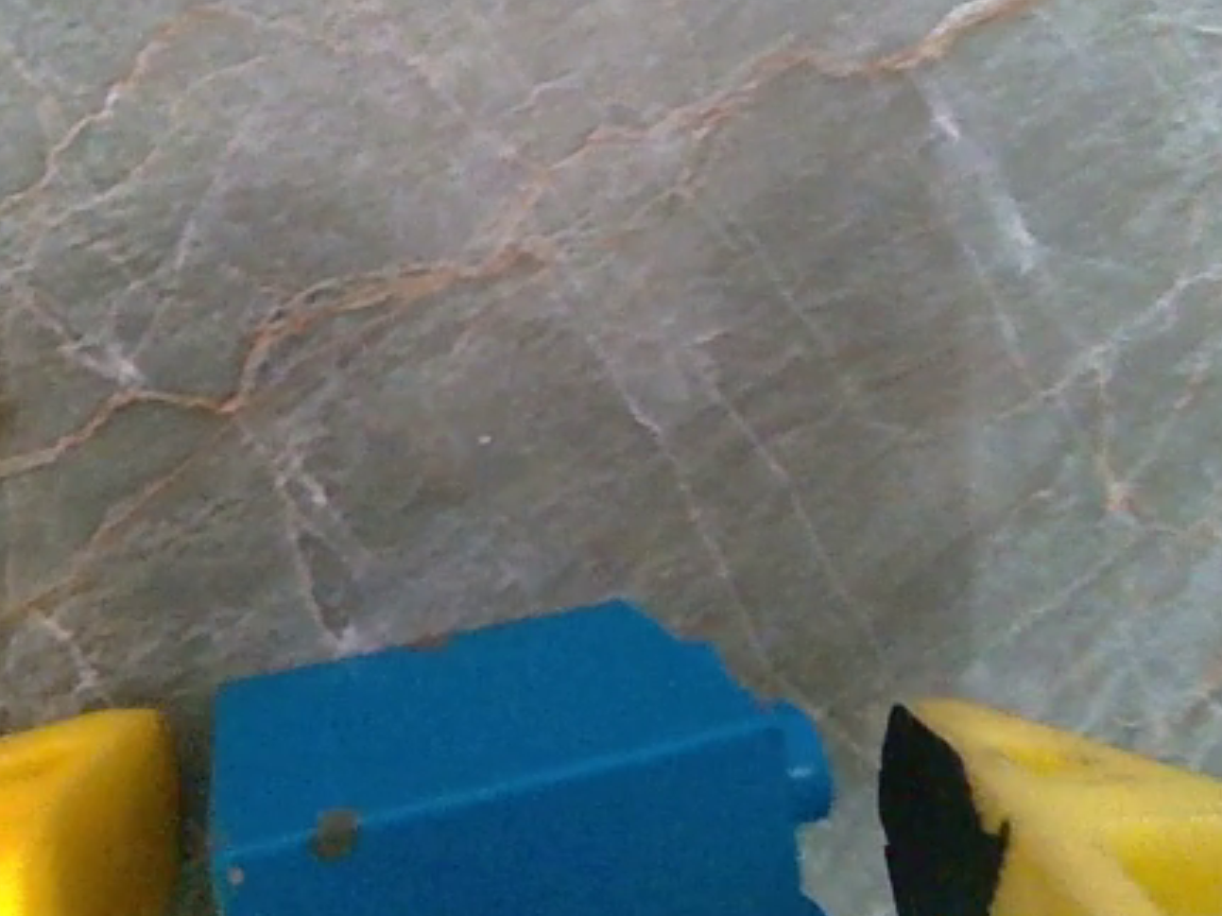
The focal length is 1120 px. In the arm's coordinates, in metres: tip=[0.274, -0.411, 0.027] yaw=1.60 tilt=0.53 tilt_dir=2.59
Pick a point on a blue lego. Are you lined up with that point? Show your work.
Blue lego: pixel (508, 815)
Going straight down, the gripper lands at: (521, 761)
Gap right in the picture ≈ -0.007 m
Gap up in the picture ≈ 0.005 m, after correcting for the viewing angle (in raw pixels, the point is below the landing spot)
Picture right, in the arm's axes = (cos(yaw), sin(yaw)) = (cos(1.60), sin(1.60)) = (-0.029, 1.000)
Picture up, in the arm's axes = (-sin(yaw), cos(yaw)) = (-1.000, -0.029)
Move = gap right × picture right + gap up × picture up = -0.007 × (-0.029, 1.000) + 0.005 × (-1.000, -0.029) = (-0.005, -0.007) m
Goal = tip + move = (0.274, -0.411) + (-0.005, -0.007) = (0.269, -0.418) m
Length of the move = √((-0.005)² + (-0.007)²) = 0.009 m
Lined up (within 0.02 m)? 0.009 < 0.02, so yes
